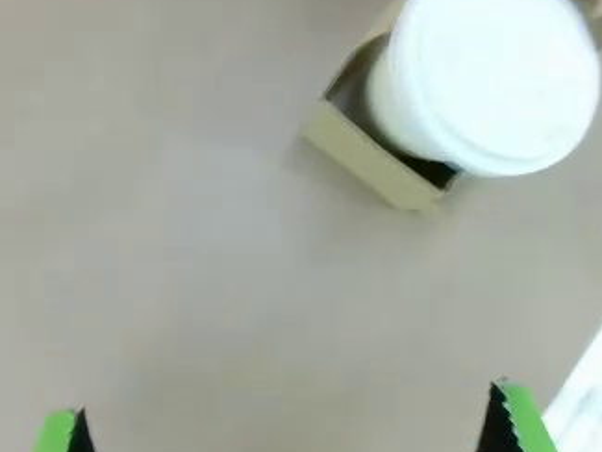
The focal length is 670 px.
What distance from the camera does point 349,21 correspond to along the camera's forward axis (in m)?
0.44

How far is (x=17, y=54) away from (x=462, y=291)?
1.096 feet

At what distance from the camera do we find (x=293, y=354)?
41.7cm

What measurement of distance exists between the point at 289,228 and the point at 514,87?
0.20m

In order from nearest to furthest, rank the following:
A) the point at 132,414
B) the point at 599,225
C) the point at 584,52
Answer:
the point at 584,52
the point at 132,414
the point at 599,225

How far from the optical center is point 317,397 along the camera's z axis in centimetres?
41.7

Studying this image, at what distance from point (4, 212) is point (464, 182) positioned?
30.1cm

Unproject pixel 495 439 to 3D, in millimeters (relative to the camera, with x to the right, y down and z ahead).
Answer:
(41, 44, 131)

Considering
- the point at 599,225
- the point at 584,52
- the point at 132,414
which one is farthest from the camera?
the point at 599,225

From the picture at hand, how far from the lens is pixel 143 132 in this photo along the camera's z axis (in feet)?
1.37

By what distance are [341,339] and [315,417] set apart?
0.05 m

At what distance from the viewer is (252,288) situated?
1.370 ft

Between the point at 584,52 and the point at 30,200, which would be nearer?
the point at 584,52

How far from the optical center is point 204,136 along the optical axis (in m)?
0.42

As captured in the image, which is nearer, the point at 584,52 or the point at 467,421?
the point at 584,52

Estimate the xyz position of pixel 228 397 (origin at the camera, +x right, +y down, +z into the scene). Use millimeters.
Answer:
(-45, 108, 411)

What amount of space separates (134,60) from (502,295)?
28.8cm

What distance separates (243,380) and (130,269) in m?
0.10

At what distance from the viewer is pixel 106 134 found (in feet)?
1.36

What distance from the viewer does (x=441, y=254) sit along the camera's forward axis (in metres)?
0.43

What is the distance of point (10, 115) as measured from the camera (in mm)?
407

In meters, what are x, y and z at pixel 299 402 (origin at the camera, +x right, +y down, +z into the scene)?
(0.000, 0.112, 0.416)
